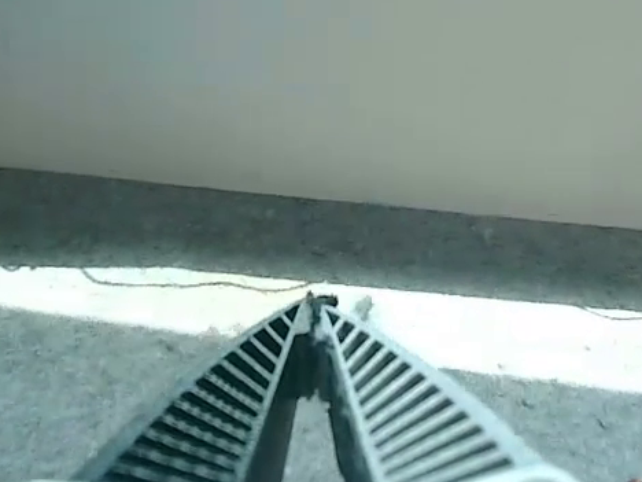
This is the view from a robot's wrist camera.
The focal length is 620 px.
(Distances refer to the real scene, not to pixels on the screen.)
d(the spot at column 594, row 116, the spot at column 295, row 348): 16.9 in
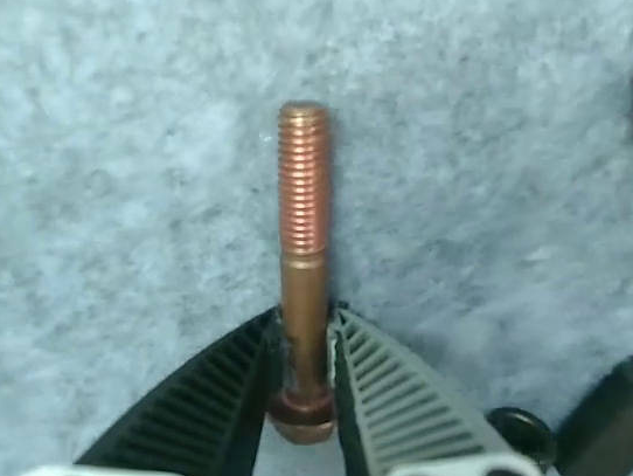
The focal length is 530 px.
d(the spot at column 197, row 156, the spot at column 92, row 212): 1.0 in
